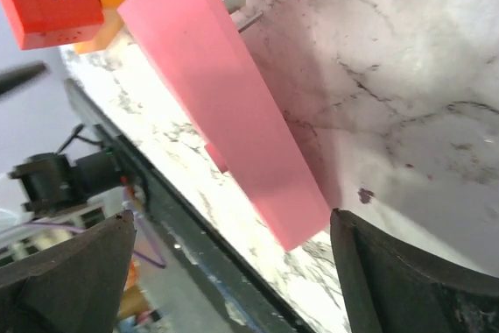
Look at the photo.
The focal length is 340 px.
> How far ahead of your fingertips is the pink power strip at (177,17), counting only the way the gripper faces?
0.03m
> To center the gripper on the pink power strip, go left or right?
left
